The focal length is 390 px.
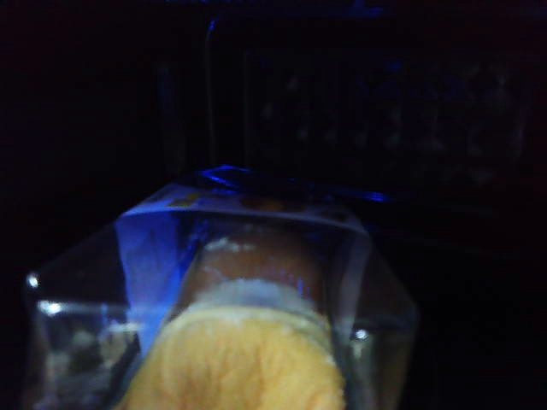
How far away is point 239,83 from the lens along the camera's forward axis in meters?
0.35

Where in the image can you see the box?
(240, 299)
